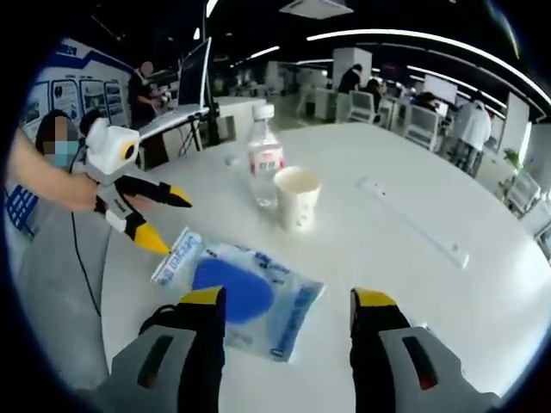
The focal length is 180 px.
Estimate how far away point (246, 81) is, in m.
3.599
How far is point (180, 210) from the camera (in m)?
0.329
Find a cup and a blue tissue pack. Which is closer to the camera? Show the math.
Cup: pixel (297, 184), depth ≈ 26.5 cm
Blue tissue pack: pixel (269, 298), depth ≈ 19.2 cm
Comparison: 19.2 < 26.5
Closer to the camera: blue tissue pack
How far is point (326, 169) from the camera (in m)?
0.443
